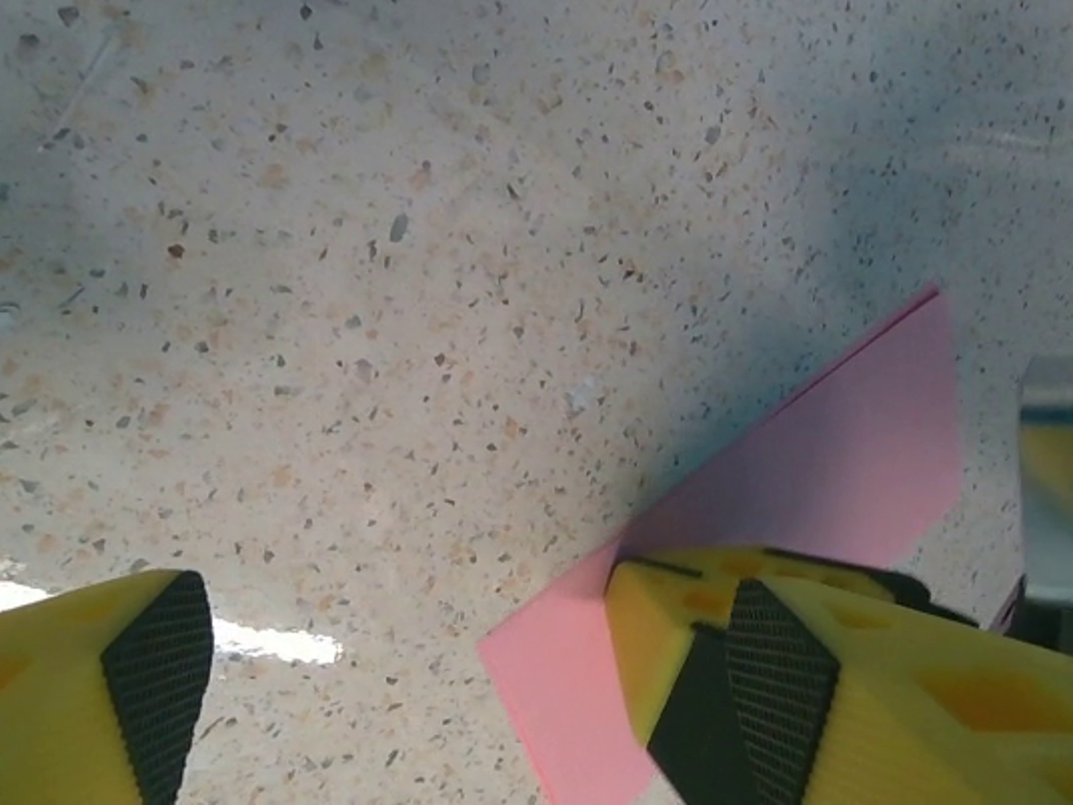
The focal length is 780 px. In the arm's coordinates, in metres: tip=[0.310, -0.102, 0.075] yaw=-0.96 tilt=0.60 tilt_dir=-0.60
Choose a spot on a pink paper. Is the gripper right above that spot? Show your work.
Pink paper: pixel (847, 473)
Where the gripper would land: (280, 425)
Gap right in the image ≈ 0.188 m
Gap up in the image ≈ -0.059 m
Image right, in the arm's axes = (cos(yaw), sin(yaw)) = (cos(-0.96), sin(-0.96)) = (0.574, -0.819)
Image up, in the arm's axes = (-sin(yaw), cos(yaw)) = (0.819, 0.574)
Move = gap right * image right + gap up * image up = 0.188 * (0.574, -0.819) + (-0.059) * (0.819, 0.574) = (0.060, -0.188) m
Goal = tip + move = (0.310, -0.102) + (0.060, -0.188) = (0.370, -0.290) m
Length of the move = sqrt(0.060^2 + (-0.188)^2) = 0.197 m
Lined up (within 0.02 m)? 0.197 >= 0.02, so no
